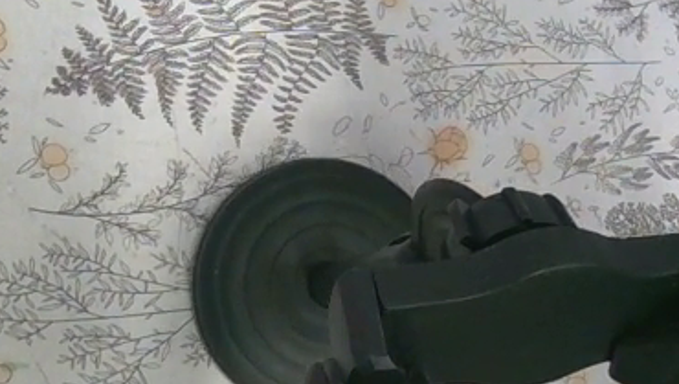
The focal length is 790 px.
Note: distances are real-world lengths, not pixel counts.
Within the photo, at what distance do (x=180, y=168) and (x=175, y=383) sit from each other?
9.4 cm

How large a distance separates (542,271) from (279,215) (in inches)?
8.76

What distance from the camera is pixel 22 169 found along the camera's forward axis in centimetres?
34.1

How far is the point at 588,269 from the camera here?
0.134 m

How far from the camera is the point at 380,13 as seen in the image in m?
0.403

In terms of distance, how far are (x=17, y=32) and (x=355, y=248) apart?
17.0 centimetres

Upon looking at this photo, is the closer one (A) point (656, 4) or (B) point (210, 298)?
(B) point (210, 298)

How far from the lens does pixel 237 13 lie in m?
0.383

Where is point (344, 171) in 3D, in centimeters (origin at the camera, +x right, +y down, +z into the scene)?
(0.3, -0.8, 35.8)

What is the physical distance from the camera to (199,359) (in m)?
0.341

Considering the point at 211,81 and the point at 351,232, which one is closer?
the point at 351,232

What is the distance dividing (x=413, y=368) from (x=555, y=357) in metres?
0.029

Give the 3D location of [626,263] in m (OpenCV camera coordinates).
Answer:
(0.052, 0.013, 0.138)

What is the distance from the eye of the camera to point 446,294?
0.436 ft

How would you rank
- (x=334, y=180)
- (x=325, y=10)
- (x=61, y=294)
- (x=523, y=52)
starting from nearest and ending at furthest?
(x=61, y=294) → (x=334, y=180) → (x=325, y=10) → (x=523, y=52)

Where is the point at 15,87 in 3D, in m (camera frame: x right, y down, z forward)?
(-0.136, -0.043, 0.348)

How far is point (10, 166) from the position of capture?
1.114ft

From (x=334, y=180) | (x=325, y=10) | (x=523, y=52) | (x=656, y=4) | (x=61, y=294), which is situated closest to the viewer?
(x=61, y=294)

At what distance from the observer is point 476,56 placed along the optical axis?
41.3 centimetres

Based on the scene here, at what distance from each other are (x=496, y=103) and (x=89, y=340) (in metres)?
0.228

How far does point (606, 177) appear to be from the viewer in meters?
0.418

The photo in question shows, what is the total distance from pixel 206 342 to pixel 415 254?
19.2 cm

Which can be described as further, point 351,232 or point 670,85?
point 670,85
